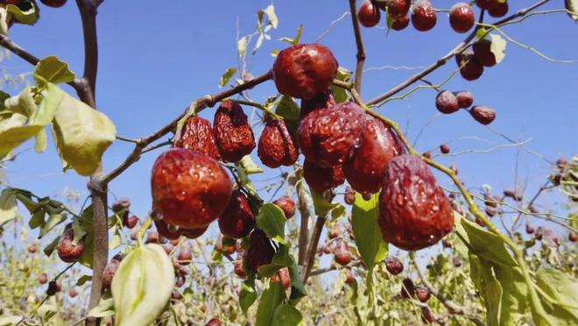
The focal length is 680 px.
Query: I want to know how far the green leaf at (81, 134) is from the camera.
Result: That's 10 inches.
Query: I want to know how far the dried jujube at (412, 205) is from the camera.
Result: That's 10 inches.
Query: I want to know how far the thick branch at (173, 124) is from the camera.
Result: That's 13 inches.
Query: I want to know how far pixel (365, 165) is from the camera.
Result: That's 11 inches.
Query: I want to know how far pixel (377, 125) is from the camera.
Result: That's 11 inches.
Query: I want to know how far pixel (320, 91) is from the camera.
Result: That's 13 inches.
